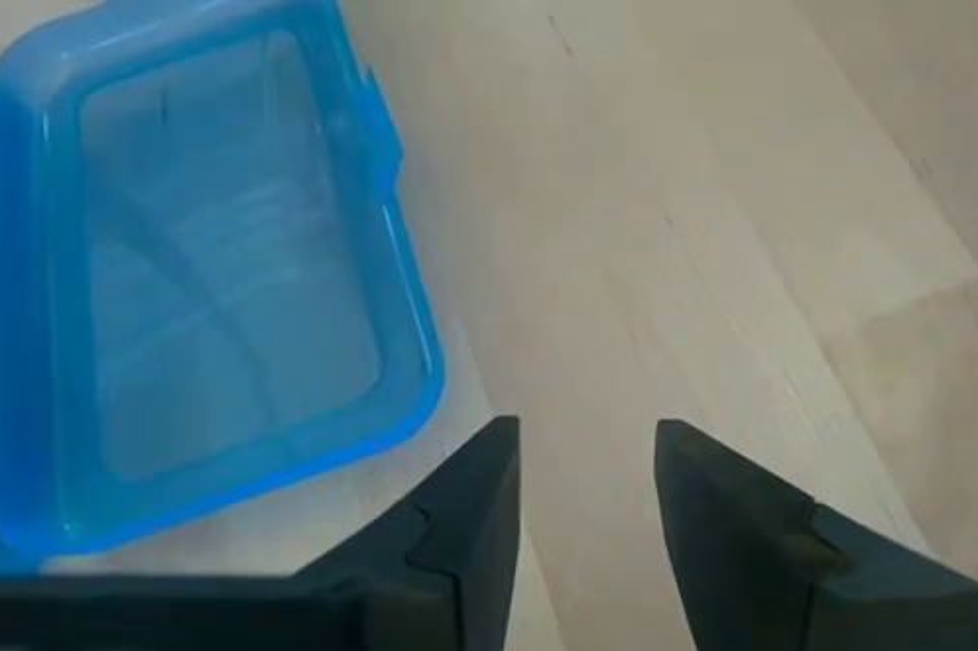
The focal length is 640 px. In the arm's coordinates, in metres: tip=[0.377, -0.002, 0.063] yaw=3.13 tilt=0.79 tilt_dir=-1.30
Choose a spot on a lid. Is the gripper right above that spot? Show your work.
Lid: pixel (213, 343)
Where the gripper would land: (639, 520)
Gap right in the image ≈ -0.148 m
Gap up in the image ≈ 0.065 m
Image right, in the arm's axes = (cos(yaw), sin(yaw)) = (cos(3.13), sin(3.13)) = (-1.000, 0.012)
Image up, in the arm's axes = (-sin(yaw), cos(yaw)) = (-0.012, -1.000)
Move = gap right × image right + gap up × image up = -0.148 × (-1.000, 0.012) + 0.065 × (-0.012, -1.000) = (0.147, -0.067) m
Target = tip + move = (0.377, -0.002) + (0.147, -0.067) = (0.524, -0.069) m
Distance to move = √(0.147² + (-0.067)²) = 0.162 m
Lined up (within 0.02 m)? 0.162 ≥ 0.02, so no
